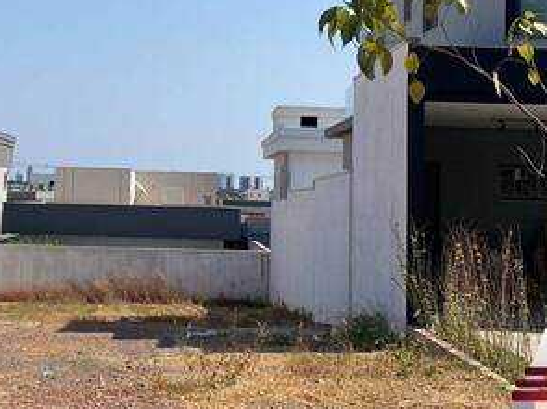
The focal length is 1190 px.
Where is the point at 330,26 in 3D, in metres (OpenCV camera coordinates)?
(0.43, -1.33, 8.83)

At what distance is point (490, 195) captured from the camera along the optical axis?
2287 centimetres

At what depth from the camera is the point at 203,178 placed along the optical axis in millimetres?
63469

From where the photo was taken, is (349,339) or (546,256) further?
(546,256)

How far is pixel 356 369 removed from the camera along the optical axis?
504 inches

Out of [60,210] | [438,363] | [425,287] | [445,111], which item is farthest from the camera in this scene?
[60,210]

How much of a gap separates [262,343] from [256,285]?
1480 cm

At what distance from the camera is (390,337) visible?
15040 millimetres

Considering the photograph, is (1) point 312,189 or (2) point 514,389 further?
(1) point 312,189

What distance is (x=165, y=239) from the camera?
133 feet

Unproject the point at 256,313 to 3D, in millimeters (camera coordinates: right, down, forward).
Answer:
(-346, 2180, 24024)

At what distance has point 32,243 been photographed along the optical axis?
3584cm

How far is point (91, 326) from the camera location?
19.6m

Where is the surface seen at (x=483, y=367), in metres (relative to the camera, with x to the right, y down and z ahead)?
(2.09, 1.63, 12.30)

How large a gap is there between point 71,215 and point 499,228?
2163 cm

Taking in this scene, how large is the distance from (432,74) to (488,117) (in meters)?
4.59

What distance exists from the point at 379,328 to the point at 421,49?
3.54m

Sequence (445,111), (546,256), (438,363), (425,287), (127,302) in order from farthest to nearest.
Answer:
1. (127,302)
2. (546,256)
3. (445,111)
4. (425,287)
5. (438,363)

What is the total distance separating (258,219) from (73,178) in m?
10.3

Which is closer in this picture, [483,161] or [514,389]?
[514,389]

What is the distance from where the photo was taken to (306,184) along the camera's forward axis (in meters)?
38.0

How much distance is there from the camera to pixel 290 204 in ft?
88.1

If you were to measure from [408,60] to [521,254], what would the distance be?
12876mm
